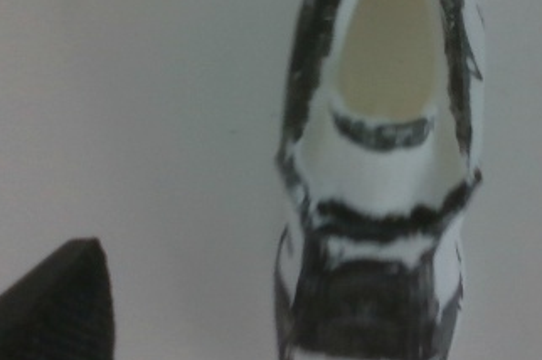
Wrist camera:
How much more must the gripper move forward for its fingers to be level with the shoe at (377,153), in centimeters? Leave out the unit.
6.1
